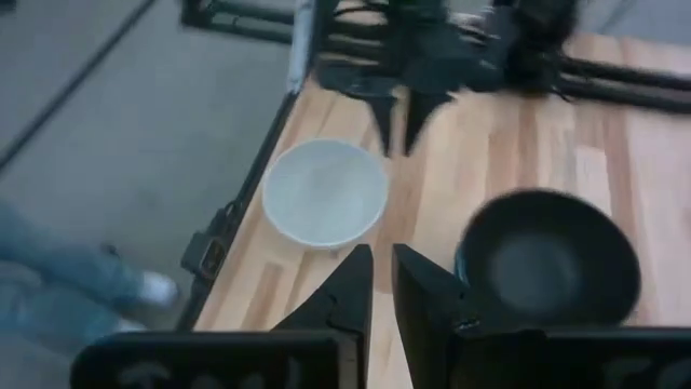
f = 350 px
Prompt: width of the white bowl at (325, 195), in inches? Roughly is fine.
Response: Around 6 inches, I'd say.

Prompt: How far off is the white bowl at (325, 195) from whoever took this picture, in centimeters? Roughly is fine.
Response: Approximately 49 centimeters.

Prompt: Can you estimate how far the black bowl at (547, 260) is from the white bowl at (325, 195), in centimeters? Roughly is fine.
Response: Just about 28 centimeters.

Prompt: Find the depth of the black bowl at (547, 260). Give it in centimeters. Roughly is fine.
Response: Close to 37 centimeters.

